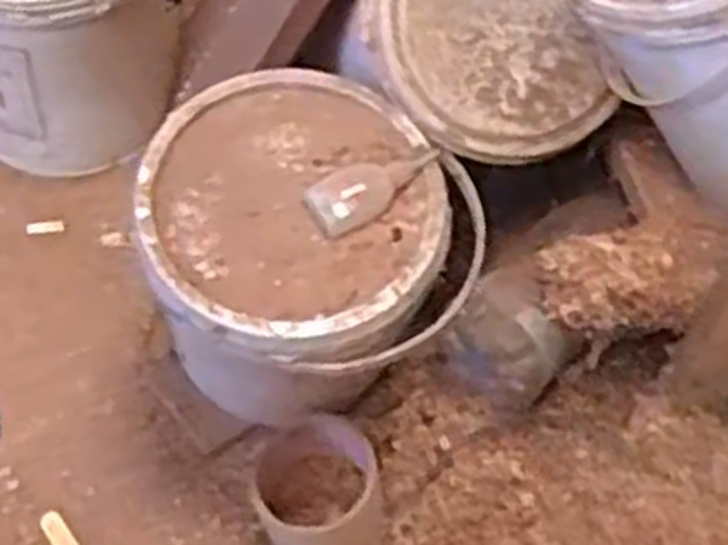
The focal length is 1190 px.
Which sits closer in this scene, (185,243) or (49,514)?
(185,243)

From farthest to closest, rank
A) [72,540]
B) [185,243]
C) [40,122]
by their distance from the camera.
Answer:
[40,122] → [72,540] → [185,243]

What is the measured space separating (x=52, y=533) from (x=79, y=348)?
16.2 cm

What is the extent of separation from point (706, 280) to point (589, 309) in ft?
0.24

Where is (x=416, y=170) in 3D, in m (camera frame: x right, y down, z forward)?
(0.032, -0.063, 0.737)

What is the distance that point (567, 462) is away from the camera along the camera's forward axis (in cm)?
80.4

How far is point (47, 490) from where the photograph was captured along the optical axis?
841mm

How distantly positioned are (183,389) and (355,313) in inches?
10.12

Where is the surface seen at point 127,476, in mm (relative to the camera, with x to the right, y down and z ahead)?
(-168, 143, 850)

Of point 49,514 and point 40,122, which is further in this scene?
point 40,122

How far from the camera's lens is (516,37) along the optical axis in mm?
764

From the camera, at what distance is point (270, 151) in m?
0.74

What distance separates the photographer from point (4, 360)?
0.91 m

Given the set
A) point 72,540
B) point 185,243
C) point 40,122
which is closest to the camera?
point 185,243

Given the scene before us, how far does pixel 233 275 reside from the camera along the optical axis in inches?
27.84

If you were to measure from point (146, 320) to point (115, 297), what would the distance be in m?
0.03

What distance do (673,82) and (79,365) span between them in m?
0.50

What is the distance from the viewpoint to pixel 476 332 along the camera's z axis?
0.80 metres

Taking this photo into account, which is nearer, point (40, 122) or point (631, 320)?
point (631, 320)

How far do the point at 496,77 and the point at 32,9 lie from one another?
1.187ft

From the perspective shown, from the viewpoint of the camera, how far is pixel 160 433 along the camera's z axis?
2.874ft

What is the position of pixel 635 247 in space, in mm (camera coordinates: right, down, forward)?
(161, -16, 723)

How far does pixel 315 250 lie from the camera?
71.4cm
